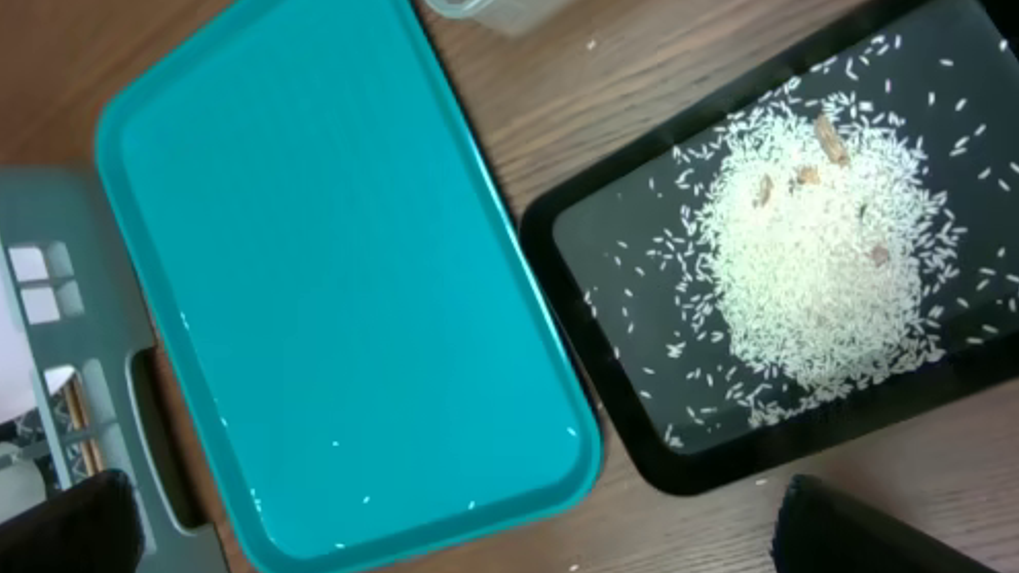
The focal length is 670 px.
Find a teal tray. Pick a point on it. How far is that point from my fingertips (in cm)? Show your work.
Where the fingertips would meet: at (452, 508), depth ~ 9.5 cm
Teal tray: at (385, 393), depth ~ 47.5 cm
Forward = object depth - fingertip depth = 47.5 - 9.5 = 38.0 cm
Right of the fingertips ~ -4.9 cm
Down from the fingertips ~ 5.7 cm
Distance = sqrt(forward**2 + right**2 + down**2) = sqrt(38.0**2 + (-4.9)**2 + 5.7**2) = 38.7 cm
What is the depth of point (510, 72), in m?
0.426
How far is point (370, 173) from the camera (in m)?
0.468
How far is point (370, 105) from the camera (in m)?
0.464
